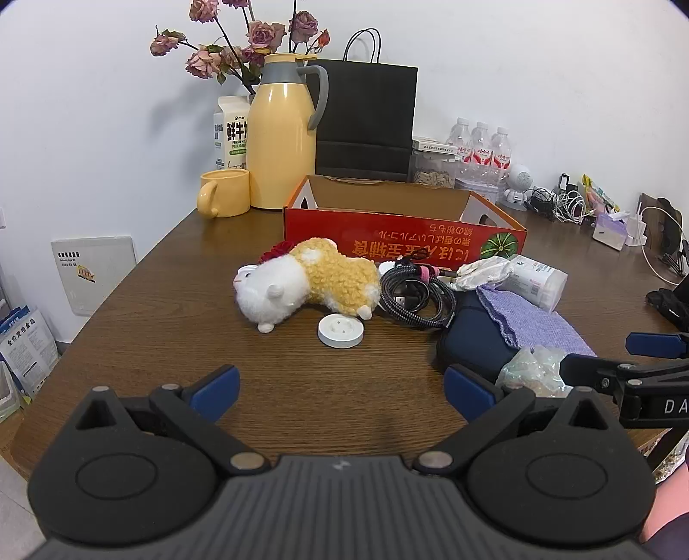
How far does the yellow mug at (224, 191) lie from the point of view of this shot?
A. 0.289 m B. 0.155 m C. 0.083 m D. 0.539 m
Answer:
D
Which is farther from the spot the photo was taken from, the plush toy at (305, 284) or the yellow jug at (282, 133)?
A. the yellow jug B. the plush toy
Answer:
A
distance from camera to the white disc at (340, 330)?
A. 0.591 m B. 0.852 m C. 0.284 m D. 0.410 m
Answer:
C
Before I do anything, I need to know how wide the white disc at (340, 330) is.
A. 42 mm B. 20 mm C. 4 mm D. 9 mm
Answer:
A
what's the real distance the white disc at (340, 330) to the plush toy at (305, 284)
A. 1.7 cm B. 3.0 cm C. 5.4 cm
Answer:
C
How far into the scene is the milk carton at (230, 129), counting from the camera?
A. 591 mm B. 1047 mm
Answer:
A
